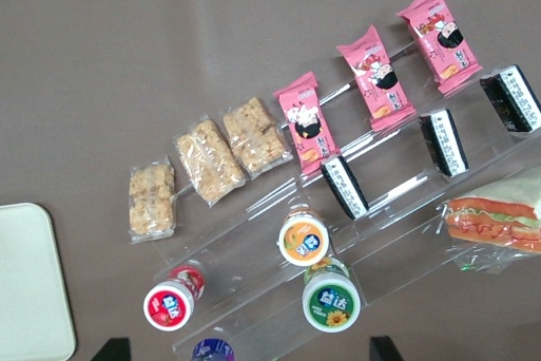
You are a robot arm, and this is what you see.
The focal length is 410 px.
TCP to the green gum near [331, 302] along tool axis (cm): 22.9
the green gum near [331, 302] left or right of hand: right
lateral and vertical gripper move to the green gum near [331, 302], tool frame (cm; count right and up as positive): (5.8, -7.4)
